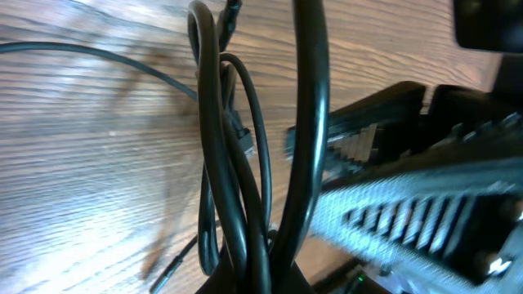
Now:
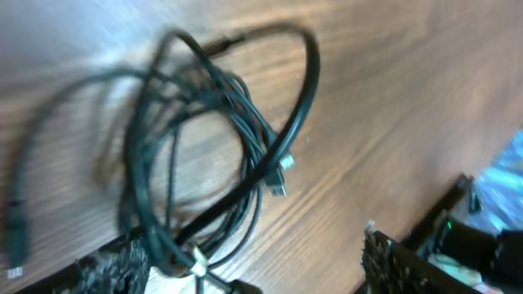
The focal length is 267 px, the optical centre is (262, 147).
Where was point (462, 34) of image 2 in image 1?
hidden
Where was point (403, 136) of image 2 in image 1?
hidden
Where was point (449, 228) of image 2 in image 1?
[360, 280]
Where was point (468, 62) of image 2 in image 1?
hidden
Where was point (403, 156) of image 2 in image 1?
hidden
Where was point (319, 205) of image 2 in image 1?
hidden
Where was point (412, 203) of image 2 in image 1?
[334, 249]
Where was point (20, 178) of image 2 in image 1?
out of view
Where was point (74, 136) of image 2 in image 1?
[24, 57]
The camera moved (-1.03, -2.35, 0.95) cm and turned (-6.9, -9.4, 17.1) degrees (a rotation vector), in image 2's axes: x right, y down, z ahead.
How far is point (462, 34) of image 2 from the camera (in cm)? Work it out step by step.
In image 1: hidden, so can't triangulate
Estimated depth: about 40.0 cm
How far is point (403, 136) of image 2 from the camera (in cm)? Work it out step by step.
In image 1: hidden, so can't triangulate
Estimated depth: about 35.8 cm
